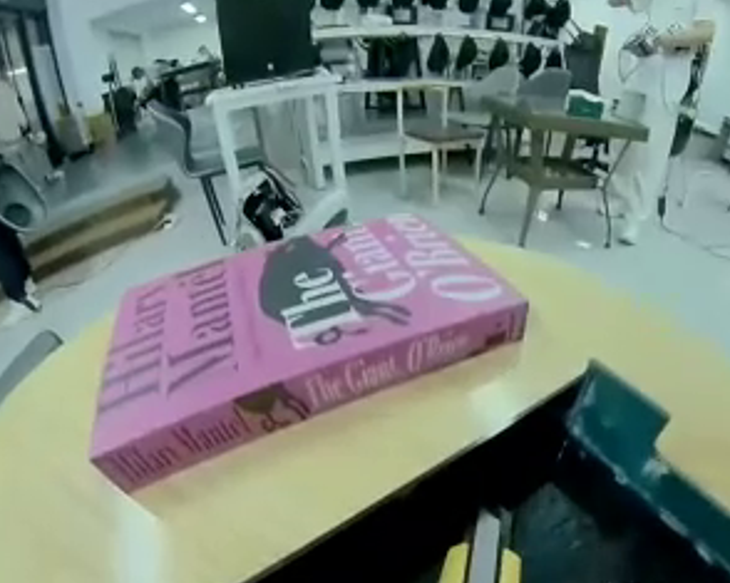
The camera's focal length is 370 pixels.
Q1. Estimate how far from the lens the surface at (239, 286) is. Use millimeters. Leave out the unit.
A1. 283

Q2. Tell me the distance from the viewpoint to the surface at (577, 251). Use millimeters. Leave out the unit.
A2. 1743

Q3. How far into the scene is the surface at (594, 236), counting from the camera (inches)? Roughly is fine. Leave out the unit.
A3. 73

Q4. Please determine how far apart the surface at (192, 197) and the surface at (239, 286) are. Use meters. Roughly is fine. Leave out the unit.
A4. 3.25

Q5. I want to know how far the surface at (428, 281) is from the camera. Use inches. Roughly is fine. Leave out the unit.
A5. 10

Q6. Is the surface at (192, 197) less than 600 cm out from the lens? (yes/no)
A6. yes

